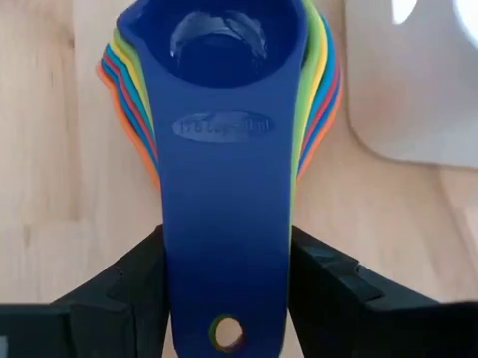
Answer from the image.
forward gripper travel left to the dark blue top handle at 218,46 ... 0.8 cm
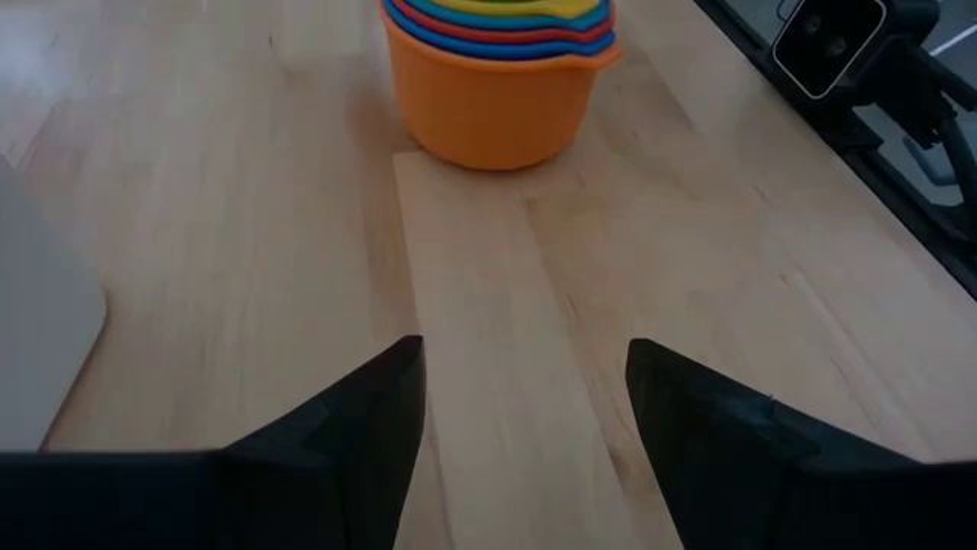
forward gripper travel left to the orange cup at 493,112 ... 8.0 cm
